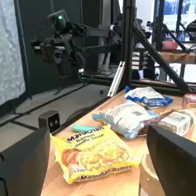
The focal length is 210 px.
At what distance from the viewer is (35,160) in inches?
3.14

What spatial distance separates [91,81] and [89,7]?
3.065m

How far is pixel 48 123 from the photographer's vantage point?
475 millimetres

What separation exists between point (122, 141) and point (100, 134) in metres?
0.044

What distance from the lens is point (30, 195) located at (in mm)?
75

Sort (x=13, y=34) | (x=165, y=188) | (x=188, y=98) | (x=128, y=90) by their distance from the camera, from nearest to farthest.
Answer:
(x=165, y=188) → (x=188, y=98) → (x=128, y=90) → (x=13, y=34)

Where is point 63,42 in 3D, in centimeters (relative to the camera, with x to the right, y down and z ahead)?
(-13.6, -21.7, 80.6)

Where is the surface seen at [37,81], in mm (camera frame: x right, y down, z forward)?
(-960, -255, 3216)

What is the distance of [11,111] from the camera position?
9.124 feet

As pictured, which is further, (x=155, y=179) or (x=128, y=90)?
(x=128, y=90)

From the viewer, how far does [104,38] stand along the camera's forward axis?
3.270ft

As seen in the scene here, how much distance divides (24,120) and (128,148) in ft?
7.967

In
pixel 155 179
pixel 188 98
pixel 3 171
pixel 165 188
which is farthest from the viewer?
pixel 188 98

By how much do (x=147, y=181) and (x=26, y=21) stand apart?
9.930ft

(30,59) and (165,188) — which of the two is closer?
(165,188)

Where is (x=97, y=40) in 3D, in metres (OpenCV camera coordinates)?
(-0.006, -0.284, 1.033)

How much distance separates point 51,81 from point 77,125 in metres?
3.079

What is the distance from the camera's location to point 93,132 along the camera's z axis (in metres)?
0.407

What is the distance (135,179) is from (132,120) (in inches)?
5.59

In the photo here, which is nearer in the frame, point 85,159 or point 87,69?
point 85,159

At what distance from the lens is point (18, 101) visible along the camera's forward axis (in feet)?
9.432

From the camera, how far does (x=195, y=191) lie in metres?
0.071

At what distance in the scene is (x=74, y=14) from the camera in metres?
3.635
